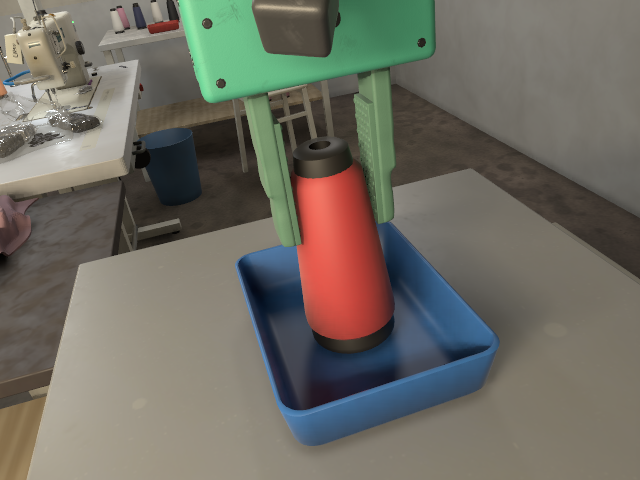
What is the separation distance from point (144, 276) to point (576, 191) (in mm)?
2213

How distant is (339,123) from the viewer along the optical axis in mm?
3449

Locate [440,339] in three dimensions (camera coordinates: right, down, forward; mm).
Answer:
(74, 61, 328)

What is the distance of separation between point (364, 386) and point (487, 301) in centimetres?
11.1

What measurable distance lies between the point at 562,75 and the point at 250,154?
1.722 metres

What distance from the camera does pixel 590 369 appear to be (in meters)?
0.296

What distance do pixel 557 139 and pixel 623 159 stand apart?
0.389 m

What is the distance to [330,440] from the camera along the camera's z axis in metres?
0.271

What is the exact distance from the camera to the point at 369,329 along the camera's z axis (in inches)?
12.41

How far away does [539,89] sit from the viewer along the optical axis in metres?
2.417

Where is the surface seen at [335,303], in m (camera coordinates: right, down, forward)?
(0.009, 0.036, 0.306)

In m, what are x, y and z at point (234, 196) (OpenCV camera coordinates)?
(-0.432, -0.220, 2.691)

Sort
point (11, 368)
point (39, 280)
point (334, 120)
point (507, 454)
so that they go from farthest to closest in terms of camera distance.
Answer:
point (334, 120), point (39, 280), point (11, 368), point (507, 454)

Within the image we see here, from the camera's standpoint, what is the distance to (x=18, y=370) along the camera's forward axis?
0.637 metres

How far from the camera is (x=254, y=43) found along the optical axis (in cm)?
22.7

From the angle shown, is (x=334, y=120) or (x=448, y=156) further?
(x=334, y=120)

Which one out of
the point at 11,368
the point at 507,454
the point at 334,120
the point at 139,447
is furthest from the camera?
the point at 334,120

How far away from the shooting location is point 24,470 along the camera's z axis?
1.059 meters

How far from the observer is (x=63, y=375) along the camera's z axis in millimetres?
352

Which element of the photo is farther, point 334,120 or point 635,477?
point 334,120

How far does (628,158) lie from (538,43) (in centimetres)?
68.2

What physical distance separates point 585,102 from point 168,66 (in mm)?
2615

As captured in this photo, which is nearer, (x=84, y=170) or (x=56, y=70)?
(x=84, y=170)
